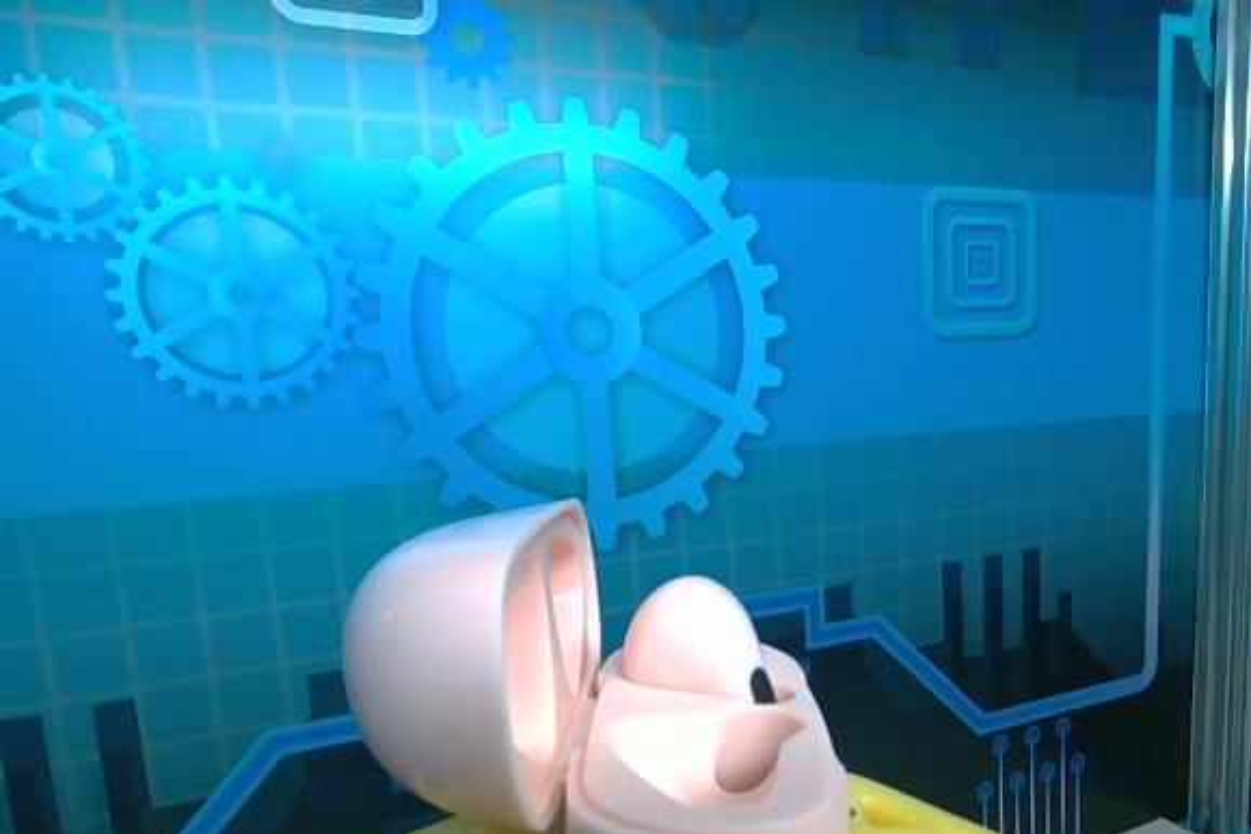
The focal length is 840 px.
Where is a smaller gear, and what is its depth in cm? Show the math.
Location: (467, 42)
Edges: (426, 43), (510, 43)
Apparent span = 510 - 426 = 84 px
Physical span ≈ 5.0 cm
Distance = focal length × physical span / apparent span = 840 × 5.0 / 84 = 50.0 cm
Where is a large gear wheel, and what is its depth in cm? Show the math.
Location: (573, 150)
Edges: (382, 264), (780, 374)
Apparent span = √((780 - 382)² + (374 - 264)²) = 413 px
Physical span ≈ 27.5 cm
Distance = focal length × physical span / apparent span = 840 × 27.5 / 413 = 55.9 cm
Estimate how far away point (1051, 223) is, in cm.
69.2
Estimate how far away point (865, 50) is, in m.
0.608
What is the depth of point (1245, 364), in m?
0.753
